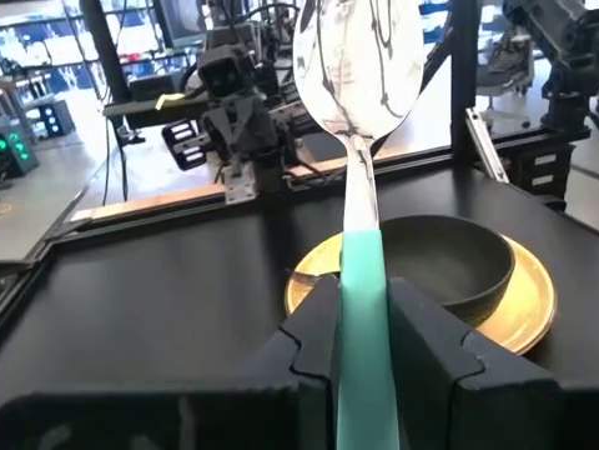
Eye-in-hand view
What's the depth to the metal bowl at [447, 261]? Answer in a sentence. The estimated depth of the metal bowl at [447, 261] from the camera is 39.5 centimeters.
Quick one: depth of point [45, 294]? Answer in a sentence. In this image, the depth of point [45, 294] is roughly 56.5 centimeters.
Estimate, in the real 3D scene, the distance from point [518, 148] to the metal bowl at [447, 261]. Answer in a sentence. From point [518, 148] to the metal bowl at [447, 261] it is 48.8 centimeters.
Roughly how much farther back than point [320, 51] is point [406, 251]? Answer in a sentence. The distance from the camera to point [406, 251] minus the distance to point [320, 51] comes out to 29.7 centimeters.
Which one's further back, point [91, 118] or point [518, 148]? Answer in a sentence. Of point [91, 118] and point [518, 148], the camera is farther from point [91, 118].
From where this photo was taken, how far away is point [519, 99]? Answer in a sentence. Point [519, 99] sits 322.7 centimeters from the camera.
